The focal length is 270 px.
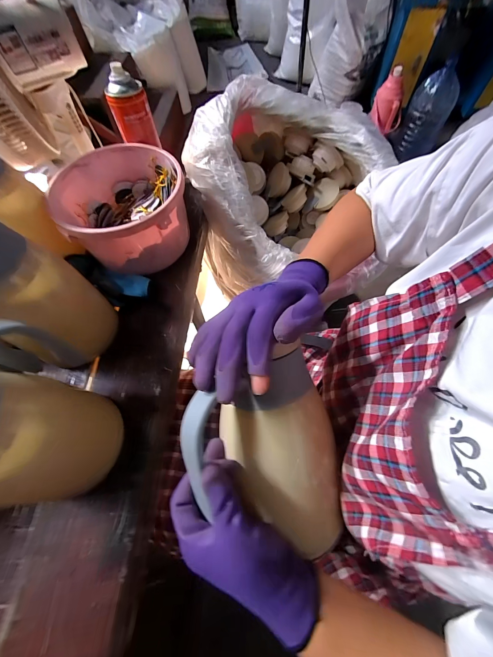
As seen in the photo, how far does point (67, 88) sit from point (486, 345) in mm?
953

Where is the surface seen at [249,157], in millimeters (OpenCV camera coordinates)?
(9, -463, 717)

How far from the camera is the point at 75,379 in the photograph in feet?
1.391

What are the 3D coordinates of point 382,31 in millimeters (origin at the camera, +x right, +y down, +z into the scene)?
(835, -1833, 1634)

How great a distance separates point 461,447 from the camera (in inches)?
7.29

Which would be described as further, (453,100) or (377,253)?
(453,100)

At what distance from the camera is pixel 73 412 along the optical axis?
327 millimetres

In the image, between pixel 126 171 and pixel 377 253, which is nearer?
pixel 377 253

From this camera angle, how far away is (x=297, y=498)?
0.268 meters

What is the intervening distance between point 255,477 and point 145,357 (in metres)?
0.274

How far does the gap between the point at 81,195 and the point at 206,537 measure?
59.6 centimetres

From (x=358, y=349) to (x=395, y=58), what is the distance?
2156 millimetres

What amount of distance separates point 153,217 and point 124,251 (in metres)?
0.082

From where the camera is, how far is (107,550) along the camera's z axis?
0.329 meters

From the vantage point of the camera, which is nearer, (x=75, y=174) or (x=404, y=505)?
(x=404, y=505)

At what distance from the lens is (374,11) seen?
1531 millimetres

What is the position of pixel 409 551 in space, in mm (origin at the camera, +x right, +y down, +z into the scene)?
(131, 179, 213)

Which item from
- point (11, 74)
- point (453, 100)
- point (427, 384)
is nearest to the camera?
point (427, 384)

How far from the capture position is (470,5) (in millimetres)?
1384

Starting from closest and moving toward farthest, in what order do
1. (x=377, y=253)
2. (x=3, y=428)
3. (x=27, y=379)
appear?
(x=3, y=428)
(x=27, y=379)
(x=377, y=253)

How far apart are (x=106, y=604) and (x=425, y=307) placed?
0.466m

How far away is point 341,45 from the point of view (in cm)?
171.7

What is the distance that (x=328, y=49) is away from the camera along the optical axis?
5.574 ft
